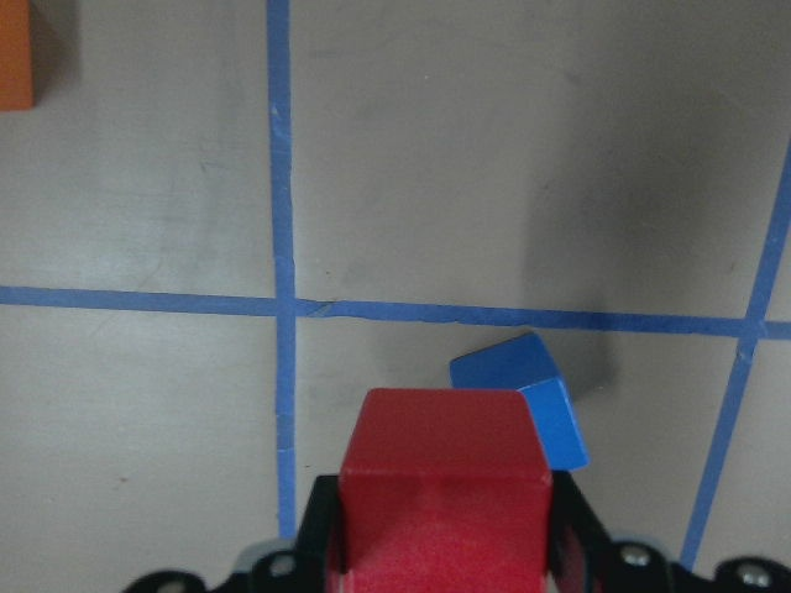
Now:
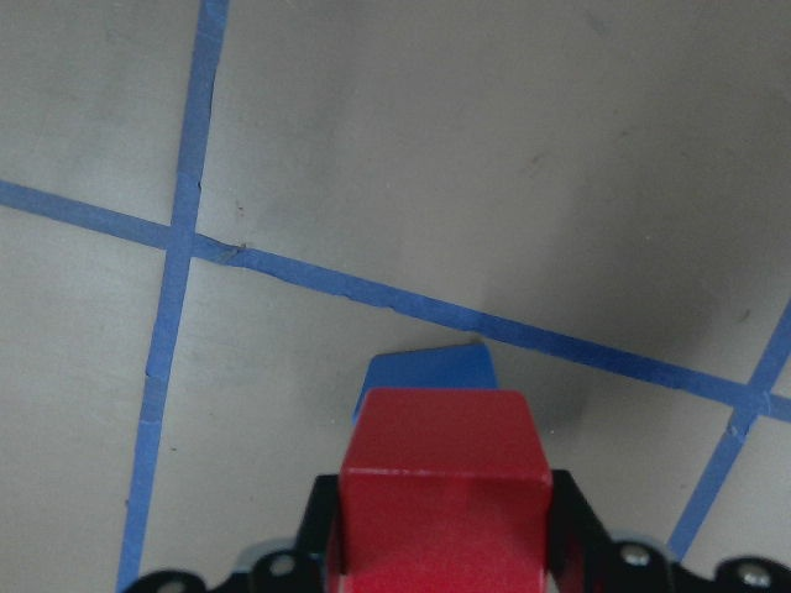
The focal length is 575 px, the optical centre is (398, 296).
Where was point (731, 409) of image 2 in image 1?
[736, 340]
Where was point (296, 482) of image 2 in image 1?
hidden
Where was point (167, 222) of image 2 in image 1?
[273, 295]
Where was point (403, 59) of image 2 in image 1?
[430, 136]
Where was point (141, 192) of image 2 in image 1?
[249, 277]
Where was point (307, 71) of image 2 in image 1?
[359, 160]
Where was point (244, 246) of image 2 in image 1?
[335, 300]
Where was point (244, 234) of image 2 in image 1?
[333, 291]
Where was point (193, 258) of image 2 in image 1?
[297, 318]
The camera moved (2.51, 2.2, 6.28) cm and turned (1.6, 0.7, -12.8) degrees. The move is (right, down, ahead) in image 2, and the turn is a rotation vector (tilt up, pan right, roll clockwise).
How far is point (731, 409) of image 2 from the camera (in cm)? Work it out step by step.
In image 1: (736, 340)
Lens distortion: small
Without the rotation = (736, 340) rotated by (-1.6, -0.7, 12.8) degrees = (708, 429)
Parallax in x = 708 - 731 = -23 px
Pixels from centre = 708 - 398 = 310 px
Depth = (focal length · move right - pixels from centre · move ahead) / parallax = (575 · 2.51 - 310 · 6.28) / (-23) = (1443.25 - 1946.8) / (-23) = -503.55 / (-23) = 21.9 cm
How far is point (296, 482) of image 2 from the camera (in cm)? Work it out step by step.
In image 1: hidden, so can't triangulate
Depth ≈ 25.6 cm
